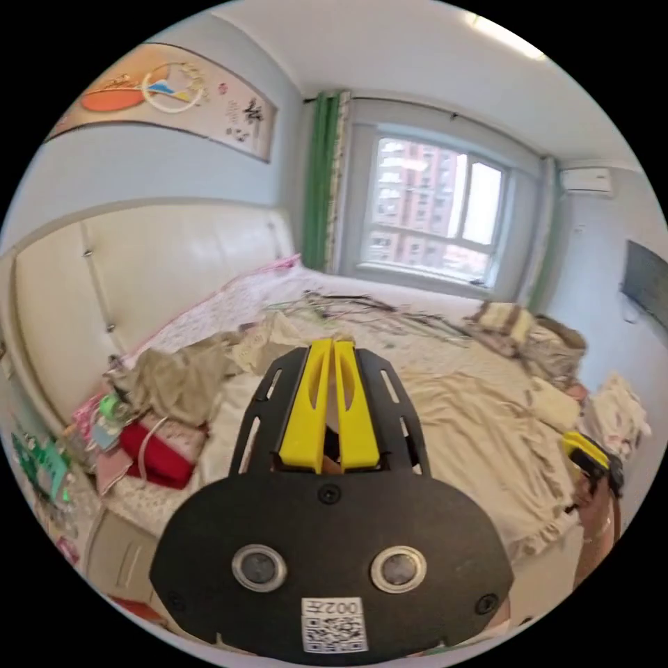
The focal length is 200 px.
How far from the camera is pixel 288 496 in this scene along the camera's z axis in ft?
0.145

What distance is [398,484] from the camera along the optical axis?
4.7 cm

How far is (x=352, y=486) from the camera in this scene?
0.156ft

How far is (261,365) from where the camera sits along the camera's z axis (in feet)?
1.773

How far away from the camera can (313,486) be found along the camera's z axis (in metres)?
0.047

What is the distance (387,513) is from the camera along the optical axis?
0.132 feet
